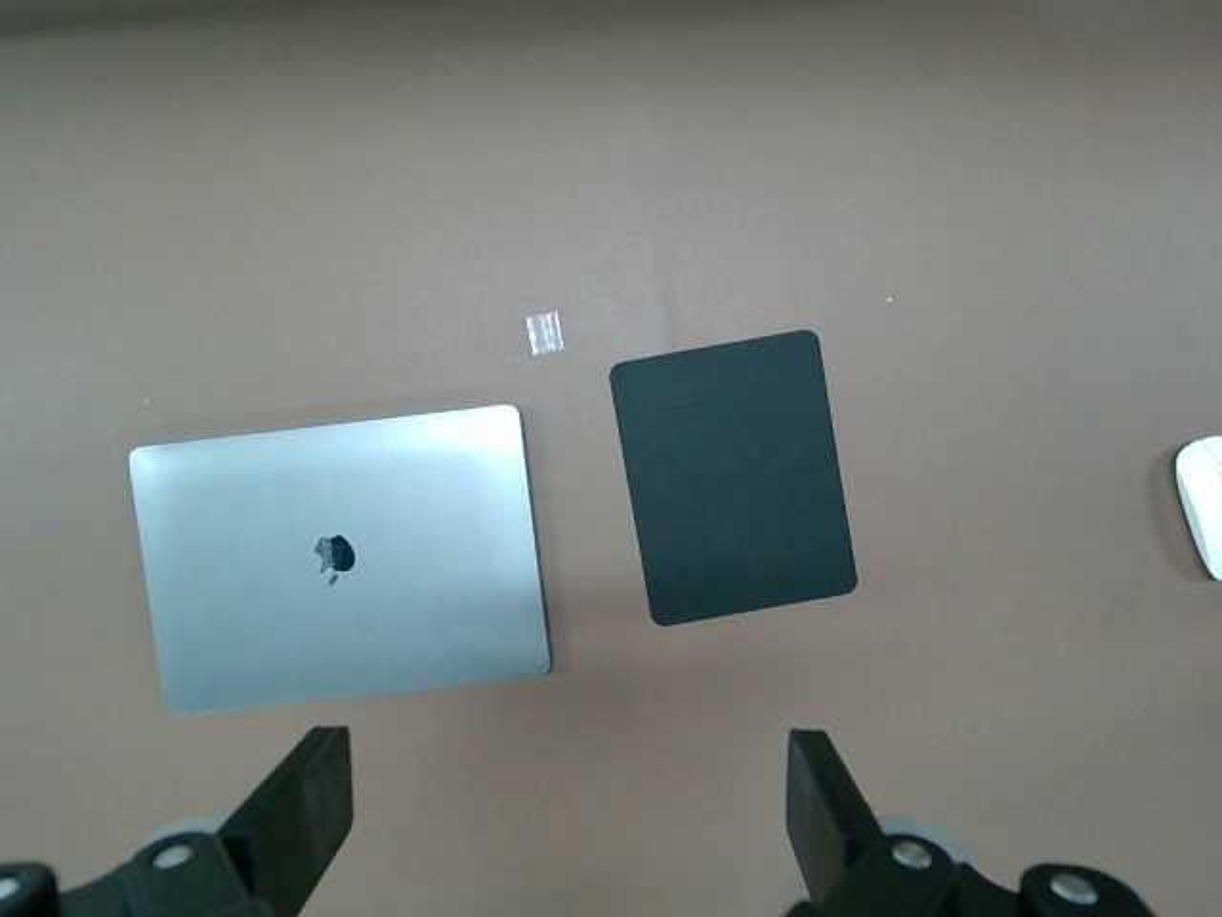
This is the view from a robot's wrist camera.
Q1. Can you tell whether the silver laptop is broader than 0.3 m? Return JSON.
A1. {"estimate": false}

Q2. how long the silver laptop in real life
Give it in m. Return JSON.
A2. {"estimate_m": 0.305}

